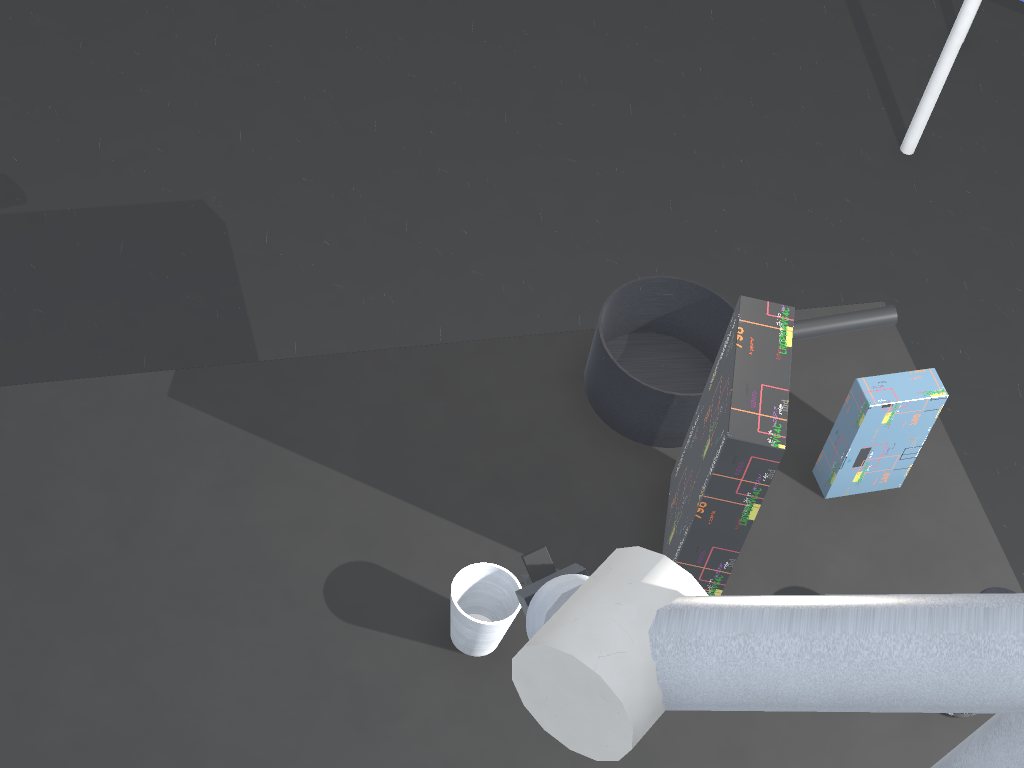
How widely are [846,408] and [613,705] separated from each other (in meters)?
0.919

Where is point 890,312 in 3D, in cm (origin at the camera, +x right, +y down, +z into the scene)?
(41.6, -7.9, 231.5)

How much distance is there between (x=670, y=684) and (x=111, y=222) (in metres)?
2.445

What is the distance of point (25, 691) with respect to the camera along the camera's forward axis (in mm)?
1981

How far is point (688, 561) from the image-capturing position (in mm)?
2086

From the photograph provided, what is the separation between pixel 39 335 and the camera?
3459mm

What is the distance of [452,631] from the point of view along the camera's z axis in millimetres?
2081

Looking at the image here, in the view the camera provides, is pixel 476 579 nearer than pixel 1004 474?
Yes

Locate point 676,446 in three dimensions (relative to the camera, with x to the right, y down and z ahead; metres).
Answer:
(0.180, 0.068, 2.301)

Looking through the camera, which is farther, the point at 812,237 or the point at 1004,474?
the point at 812,237

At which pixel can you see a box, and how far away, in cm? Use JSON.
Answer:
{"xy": [879, 432], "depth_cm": 221.5}

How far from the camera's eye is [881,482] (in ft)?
7.546

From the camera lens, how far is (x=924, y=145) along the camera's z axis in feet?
13.545

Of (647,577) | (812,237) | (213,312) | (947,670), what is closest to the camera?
(947,670)

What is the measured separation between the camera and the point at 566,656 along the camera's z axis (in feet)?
4.479

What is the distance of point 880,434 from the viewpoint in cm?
221.9

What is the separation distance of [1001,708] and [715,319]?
41.69 inches

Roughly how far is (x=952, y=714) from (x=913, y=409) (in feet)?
1.037
